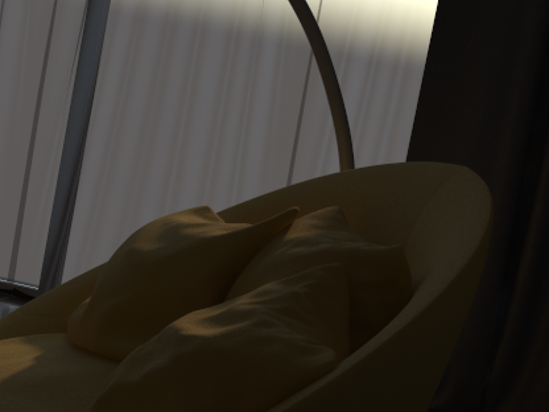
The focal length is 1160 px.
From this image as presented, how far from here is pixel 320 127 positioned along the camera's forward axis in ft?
15.2

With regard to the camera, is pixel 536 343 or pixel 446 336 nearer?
pixel 446 336

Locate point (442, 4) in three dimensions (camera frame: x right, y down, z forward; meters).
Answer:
(0.57, -0.70, 3.99)

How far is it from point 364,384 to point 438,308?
0.65ft

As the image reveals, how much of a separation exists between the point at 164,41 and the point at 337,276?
8.73 ft

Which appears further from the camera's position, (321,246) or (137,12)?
(137,12)

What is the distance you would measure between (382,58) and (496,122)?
69 cm

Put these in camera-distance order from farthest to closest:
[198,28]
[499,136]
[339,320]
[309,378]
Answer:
1. [198,28]
2. [499,136]
3. [339,320]
4. [309,378]

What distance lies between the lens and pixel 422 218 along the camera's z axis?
8.67 ft

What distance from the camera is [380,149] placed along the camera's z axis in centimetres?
454

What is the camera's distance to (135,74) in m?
4.84

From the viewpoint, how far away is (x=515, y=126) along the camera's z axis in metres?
3.89

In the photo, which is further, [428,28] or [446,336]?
[428,28]

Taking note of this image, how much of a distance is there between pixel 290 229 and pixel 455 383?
5.15 feet

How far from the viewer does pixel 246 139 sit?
4.67 metres

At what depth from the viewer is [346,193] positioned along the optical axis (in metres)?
3.02

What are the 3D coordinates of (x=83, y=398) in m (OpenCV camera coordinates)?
(-0.36, 0.37, 2.45)

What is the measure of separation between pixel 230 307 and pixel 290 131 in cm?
243

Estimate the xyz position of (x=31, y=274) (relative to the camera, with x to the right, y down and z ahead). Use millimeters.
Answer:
(-947, 266, 5082)

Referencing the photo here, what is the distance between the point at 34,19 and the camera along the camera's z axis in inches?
198

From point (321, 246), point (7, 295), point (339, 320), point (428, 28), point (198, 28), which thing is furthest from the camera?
point (7, 295)

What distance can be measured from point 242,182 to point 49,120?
2.89 ft

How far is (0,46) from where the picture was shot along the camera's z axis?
16.5 ft
